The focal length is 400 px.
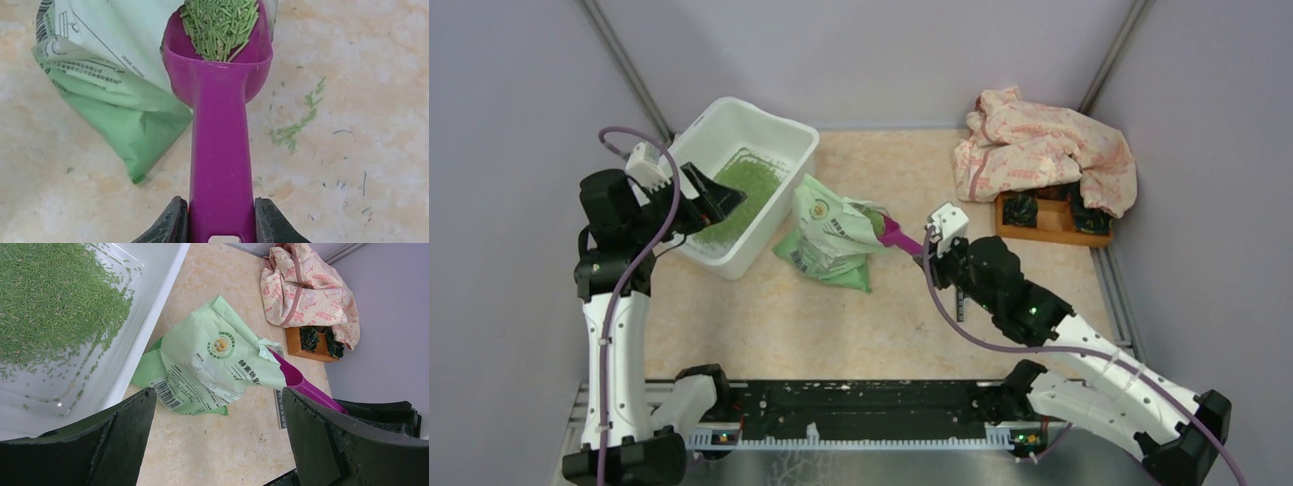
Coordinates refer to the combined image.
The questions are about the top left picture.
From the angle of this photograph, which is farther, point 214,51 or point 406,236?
point 406,236

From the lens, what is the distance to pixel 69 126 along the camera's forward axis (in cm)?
39.1

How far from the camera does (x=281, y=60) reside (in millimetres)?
426

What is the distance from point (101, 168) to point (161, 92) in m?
0.095

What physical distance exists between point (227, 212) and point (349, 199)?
0.263 metres

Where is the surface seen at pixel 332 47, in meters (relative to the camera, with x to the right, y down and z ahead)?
(0.128, -0.079, 0.433)

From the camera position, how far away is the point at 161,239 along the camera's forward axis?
0.328 ft

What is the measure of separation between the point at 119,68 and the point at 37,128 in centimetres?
12.0

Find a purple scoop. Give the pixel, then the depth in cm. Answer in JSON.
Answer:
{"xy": [220, 137], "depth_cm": 15.5}

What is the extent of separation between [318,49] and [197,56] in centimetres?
24.4

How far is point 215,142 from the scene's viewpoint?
15.3cm

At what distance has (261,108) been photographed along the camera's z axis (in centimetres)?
40.1

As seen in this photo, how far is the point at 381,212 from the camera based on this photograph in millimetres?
357

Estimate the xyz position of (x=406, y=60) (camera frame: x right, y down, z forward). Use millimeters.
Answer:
(209, -66, 427)

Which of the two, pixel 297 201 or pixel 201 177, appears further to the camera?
pixel 297 201

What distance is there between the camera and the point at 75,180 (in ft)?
1.209

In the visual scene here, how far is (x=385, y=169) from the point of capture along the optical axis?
0.374m

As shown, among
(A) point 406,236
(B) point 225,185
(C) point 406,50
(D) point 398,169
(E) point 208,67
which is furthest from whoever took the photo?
(C) point 406,50
